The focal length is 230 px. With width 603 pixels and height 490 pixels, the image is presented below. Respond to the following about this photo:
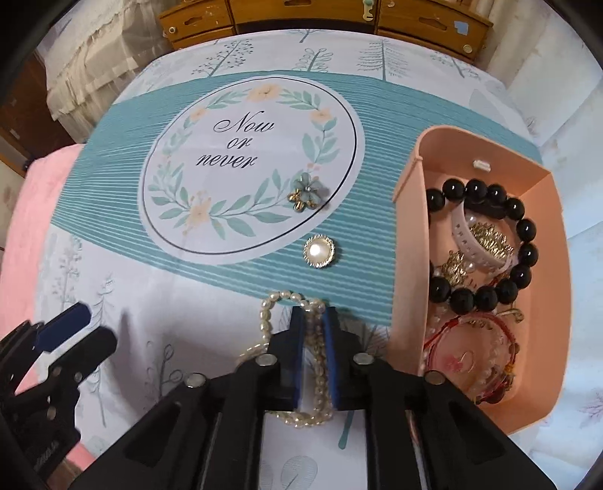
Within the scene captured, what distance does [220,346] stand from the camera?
0.130m

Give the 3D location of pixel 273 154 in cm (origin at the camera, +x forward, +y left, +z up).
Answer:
(16.0, 2.9, 7.9)

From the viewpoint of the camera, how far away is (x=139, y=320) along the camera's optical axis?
0.136 metres

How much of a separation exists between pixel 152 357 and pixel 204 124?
0.207 m

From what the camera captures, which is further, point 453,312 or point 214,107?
point 214,107

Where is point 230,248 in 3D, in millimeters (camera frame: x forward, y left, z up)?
(144, 53, 7)

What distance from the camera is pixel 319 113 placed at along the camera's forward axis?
6.64 inches

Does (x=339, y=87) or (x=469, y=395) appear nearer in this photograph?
(x=469, y=395)

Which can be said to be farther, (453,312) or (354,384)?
(453,312)

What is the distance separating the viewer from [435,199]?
121 millimetres

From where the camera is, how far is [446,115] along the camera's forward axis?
166 millimetres

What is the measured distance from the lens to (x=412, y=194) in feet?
0.362

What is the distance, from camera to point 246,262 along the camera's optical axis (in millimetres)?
141

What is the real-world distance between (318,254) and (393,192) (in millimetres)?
68

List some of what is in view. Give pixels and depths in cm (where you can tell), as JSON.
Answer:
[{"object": "pearl necklace", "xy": [320, 371]}, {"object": "printed bedspread", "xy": [151, 302], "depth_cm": 13.9}, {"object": "pearl brooch", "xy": [319, 251], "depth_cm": 13.5}, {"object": "black bead bracelet", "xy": [524, 230]}, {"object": "flower brooch", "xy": [306, 195], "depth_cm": 14.7}, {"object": "pink box", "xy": [409, 264], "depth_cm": 10.9}]

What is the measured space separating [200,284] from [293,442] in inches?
4.75

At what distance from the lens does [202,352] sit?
129mm

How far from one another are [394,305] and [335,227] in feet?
0.196
